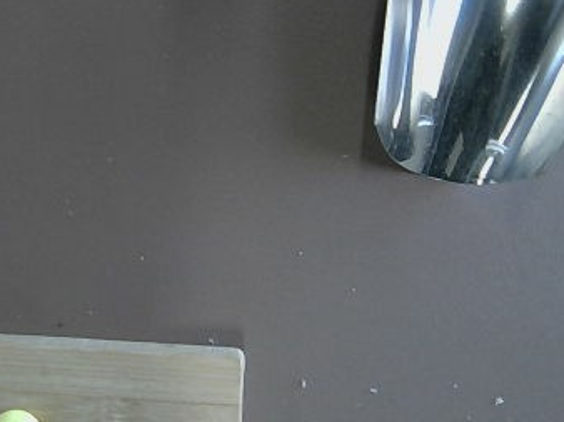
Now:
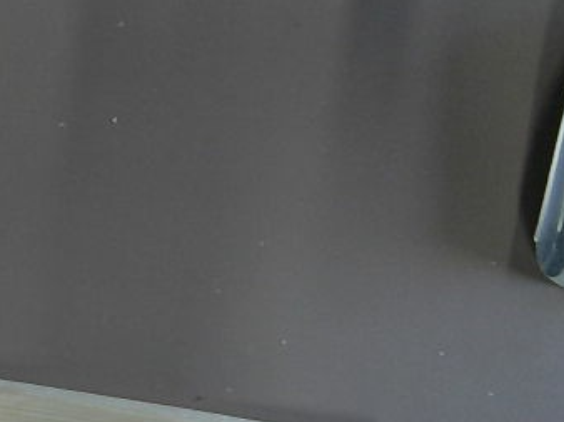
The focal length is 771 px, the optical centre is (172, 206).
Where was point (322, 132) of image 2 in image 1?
[160, 39]
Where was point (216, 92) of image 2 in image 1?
[48, 7]
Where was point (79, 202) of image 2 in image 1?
out of view
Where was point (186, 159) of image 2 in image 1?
[24, 79]
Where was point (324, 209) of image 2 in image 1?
[169, 118]
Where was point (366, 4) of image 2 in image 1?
out of view
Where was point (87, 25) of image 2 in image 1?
out of view
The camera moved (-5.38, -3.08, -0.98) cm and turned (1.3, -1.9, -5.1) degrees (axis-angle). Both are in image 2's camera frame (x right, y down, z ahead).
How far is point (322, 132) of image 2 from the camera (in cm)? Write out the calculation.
Match in image 1: (160, 39)
Lens distortion: small
Without the rotation = (160, 39) rotated by (-1.3, 1.9, 5.1) degrees = (200, 58)
Shift in x = 200 - 322 = -122 px
Pixels from centre = 200 - 172 = 28 px
Depth = (focal length * move right - pixels from centre * move ahead) / shift = (771 * (-5.38) - 28 * (-0.98)) / (-122) = (-4147.98 - (-27.44)) / (-122) = -4120.54 / (-122) = 33.8 cm
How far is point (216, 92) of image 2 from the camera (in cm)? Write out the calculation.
Match in image 1: (48, 7)
Lens distortion: small
Without the rotation = (48, 7) rotated by (-1.3, 1.9, 5.1) degrees = (92, 17)
Shift in x = 92 - 216 = -124 px
Pixels from centre = 92 - 172 = -80 px
Depth = (focal length * move right - pixels from centre * move ahead) / shift = (771 * (-5.38) - (-80) * (-0.98)) / (-124) = (-4147.98 - 78.4) / (-124) = -4226.38 / (-124) = 34.1 cm
